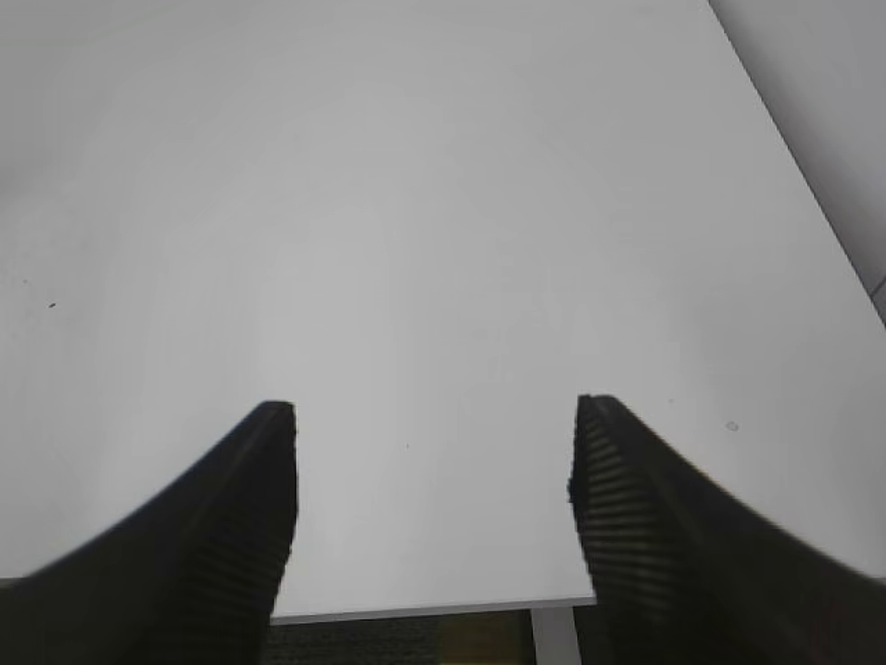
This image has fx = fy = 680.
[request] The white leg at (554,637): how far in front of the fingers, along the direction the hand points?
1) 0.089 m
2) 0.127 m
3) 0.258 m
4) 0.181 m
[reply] 4
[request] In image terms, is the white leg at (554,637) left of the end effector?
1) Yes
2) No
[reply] 2
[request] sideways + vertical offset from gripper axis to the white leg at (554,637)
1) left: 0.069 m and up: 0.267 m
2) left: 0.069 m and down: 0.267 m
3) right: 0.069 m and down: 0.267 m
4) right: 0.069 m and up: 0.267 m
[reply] 3
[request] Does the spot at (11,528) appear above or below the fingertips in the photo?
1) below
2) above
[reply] 1
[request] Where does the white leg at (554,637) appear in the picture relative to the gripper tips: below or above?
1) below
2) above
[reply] 1
